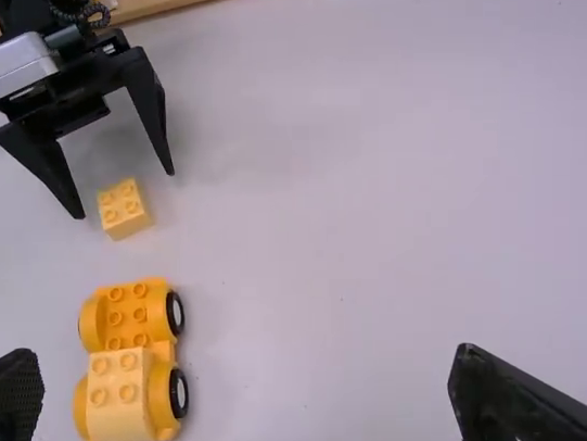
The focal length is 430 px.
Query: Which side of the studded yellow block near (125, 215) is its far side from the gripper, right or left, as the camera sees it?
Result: left
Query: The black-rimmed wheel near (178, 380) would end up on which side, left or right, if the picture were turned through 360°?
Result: left
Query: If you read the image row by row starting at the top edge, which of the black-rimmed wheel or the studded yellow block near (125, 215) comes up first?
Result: the studded yellow block
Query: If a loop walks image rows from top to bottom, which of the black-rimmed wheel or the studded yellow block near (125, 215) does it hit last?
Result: the black-rimmed wheel
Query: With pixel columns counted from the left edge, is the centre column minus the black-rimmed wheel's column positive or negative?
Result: positive
